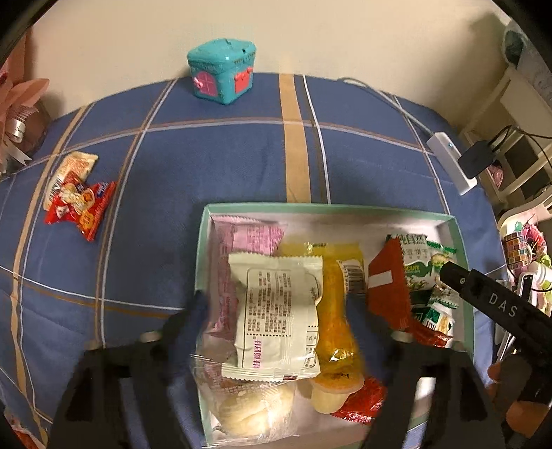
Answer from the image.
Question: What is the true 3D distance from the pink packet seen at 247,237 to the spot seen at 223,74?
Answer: 220 mm

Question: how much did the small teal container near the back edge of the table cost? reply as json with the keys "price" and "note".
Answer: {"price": null, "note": "can't tell the price from the photo"}

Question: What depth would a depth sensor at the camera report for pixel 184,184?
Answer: 213 mm

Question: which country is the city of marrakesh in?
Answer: morocco

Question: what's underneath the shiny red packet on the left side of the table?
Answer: a striped blue cloth

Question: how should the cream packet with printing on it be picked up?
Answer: grip it gently by its sides so the wrapper doesn't tear or the contents get crushed.

